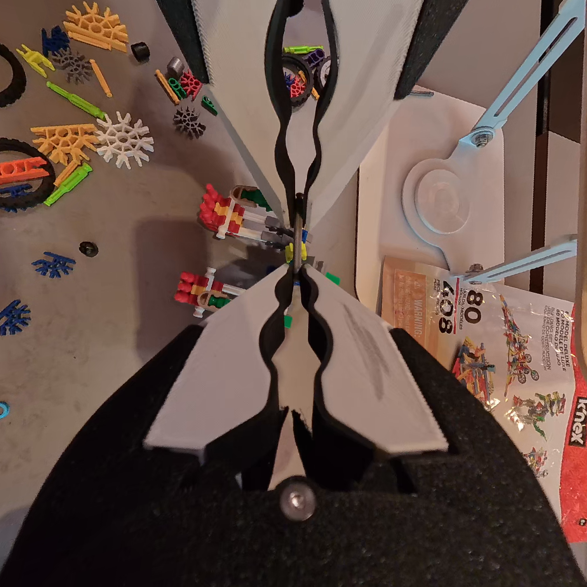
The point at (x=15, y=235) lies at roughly 8.0 inches from the camera.
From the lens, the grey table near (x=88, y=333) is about 8.3 inches away.
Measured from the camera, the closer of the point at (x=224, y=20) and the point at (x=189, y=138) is the point at (x=224, y=20).
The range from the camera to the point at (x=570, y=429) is 12.7 inches.
